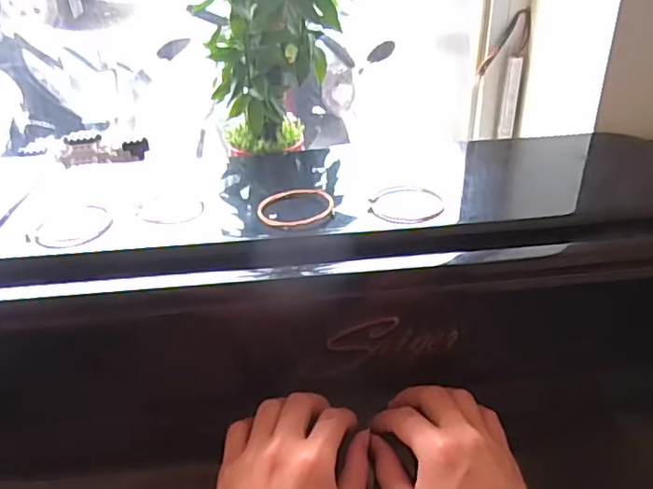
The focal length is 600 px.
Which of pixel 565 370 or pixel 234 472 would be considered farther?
pixel 565 370

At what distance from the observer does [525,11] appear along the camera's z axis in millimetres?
764

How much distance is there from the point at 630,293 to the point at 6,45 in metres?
1.407

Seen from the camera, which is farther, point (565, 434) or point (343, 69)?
point (343, 69)

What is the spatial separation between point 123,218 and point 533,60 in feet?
1.842

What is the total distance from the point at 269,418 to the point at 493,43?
0.599m

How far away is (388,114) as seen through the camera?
1.662m

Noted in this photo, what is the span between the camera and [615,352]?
3.861 ft

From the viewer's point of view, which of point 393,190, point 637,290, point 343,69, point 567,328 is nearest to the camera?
point 393,190

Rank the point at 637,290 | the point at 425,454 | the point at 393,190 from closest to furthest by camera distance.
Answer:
the point at 425,454
the point at 393,190
the point at 637,290

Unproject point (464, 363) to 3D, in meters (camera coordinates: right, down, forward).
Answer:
(0.303, 0.262, 1.328)

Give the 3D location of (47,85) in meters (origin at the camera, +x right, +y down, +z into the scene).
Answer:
(-0.654, -0.372, 1.410)

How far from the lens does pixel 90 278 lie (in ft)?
1.707

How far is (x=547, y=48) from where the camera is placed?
2.474 ft

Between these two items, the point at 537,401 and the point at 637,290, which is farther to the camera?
the point at 537,401

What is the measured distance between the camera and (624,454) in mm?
1179

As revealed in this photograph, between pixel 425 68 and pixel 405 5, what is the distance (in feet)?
0.599

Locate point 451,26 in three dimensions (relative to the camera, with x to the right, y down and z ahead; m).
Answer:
(0.349, -0.611, 1.689)

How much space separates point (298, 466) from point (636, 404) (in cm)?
102.0

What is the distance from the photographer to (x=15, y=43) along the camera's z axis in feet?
4.400

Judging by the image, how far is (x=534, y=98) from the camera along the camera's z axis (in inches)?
31.23

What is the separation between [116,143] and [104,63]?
987 mm

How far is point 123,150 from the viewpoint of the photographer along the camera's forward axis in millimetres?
686
